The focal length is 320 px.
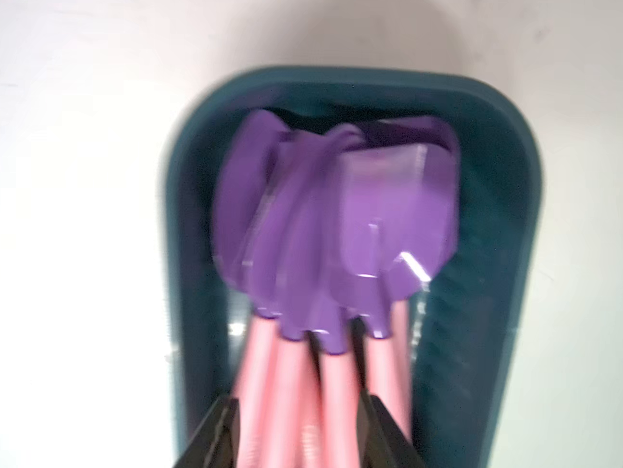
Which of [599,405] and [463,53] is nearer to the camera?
[463,53]

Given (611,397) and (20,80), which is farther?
(611,397)

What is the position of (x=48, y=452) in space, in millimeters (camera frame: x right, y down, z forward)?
(-186, 144, 220)

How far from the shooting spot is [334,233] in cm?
13.8

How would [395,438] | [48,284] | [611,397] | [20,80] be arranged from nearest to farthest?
[395,438] < [20,80] < [48,284] < [611,397]

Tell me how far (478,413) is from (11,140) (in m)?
0.295

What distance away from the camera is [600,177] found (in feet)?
0.751

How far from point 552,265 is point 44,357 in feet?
1.153

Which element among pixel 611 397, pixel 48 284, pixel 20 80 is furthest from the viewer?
pixel 611 397

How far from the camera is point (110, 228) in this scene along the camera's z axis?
0.191 metres

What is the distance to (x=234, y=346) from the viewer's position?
21.4 centimetres

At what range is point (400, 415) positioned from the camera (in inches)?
6.68

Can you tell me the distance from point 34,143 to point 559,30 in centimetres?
31.6

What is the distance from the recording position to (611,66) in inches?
8.36

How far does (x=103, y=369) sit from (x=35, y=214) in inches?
4.04

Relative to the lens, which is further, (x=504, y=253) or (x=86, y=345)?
(x=86, y=345)

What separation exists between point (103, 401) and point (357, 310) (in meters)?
0.194

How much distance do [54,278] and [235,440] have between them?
172 mm

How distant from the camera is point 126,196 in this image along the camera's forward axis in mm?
188

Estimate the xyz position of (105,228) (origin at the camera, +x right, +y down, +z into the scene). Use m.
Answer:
(-0.127, -0.003, 0.190)

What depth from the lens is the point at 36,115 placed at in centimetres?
17.1

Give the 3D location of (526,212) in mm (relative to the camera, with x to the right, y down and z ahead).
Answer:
(98, -9, 154)

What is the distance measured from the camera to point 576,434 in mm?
282
